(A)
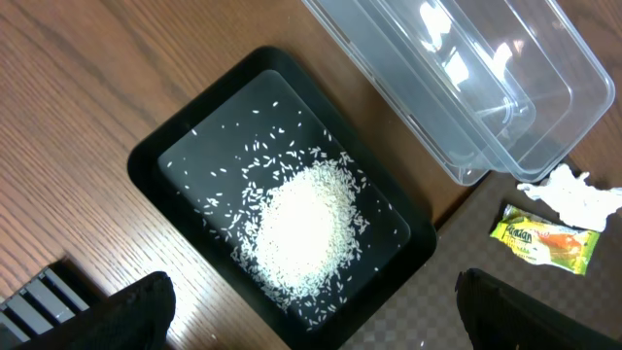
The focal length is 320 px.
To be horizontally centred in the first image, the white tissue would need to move left.
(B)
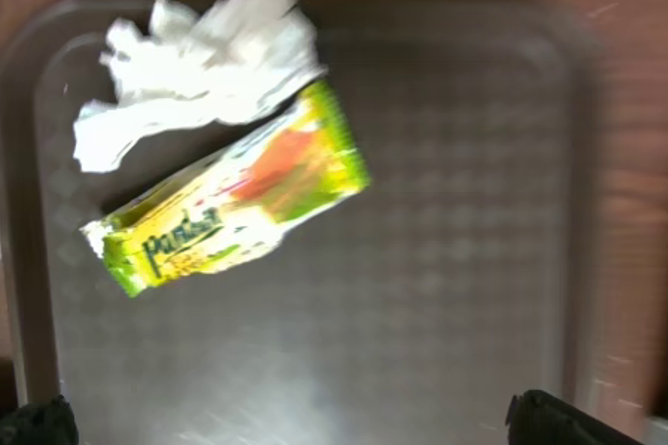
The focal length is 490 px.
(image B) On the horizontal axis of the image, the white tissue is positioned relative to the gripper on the left.
